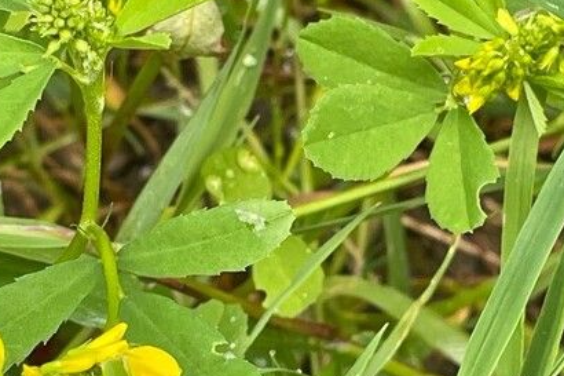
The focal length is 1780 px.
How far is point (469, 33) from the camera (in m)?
0.239
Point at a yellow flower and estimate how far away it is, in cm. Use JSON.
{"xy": [523, 59], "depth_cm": 23.6}
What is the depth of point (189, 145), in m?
0.278
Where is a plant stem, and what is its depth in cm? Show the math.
Location: (92, 148)
Edges: (85, 227), (101, 70)
Apparent span = √((101 - 85)² + (227 - 70)²) = 158 px
Physical span ≈ 2.0 cm
Depth = focal length · physical span / apparent span = 1780 · 2.0 / 158 = 22.5 cm
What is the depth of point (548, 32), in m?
0.240
